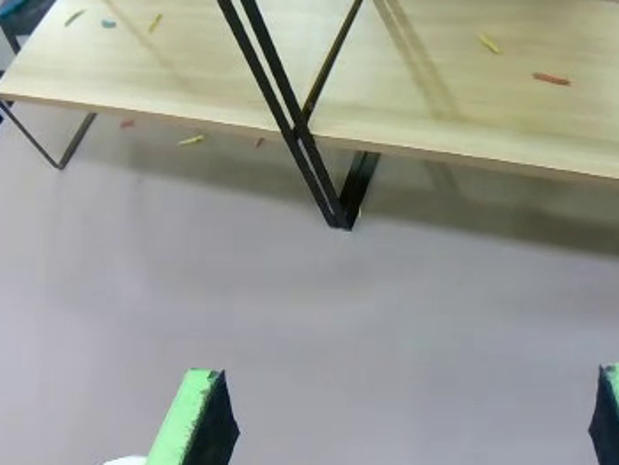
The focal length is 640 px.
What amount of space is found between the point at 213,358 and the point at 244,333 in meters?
0.041

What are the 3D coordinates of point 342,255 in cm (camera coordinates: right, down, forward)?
(3.2, 2.3, 64.3)

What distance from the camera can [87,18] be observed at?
695 mm

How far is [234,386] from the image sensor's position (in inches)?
23.91

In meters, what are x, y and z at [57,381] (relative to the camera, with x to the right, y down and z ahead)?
(-0.284, 0.164, 0.666)

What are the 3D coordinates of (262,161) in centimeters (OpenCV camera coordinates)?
(-5.4, -8.0, 72.7)

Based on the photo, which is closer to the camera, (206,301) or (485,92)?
(485,92)

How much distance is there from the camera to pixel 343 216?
638 mm

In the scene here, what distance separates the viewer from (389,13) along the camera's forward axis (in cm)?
56.7

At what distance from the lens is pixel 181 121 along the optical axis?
22.68 inches

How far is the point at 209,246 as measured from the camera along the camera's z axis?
0.692 m

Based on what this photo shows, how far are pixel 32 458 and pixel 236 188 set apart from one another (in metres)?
0.382

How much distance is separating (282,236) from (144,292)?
0.166 m

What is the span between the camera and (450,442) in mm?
527

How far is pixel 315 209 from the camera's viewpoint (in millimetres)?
677

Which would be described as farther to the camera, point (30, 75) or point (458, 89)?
point (30, 75)

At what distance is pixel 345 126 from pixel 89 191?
412 mm

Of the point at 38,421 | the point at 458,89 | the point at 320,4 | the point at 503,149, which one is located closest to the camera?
the point at 503,149

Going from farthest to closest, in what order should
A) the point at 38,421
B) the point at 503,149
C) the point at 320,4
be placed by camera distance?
the point at 38,421 > the point at 320,4 > the point at 503,149

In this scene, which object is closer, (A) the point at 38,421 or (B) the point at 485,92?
(B) the point at 485,92

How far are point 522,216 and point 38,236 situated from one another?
583 millimetres

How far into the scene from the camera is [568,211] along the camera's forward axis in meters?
0.595

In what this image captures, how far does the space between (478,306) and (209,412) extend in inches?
18.80
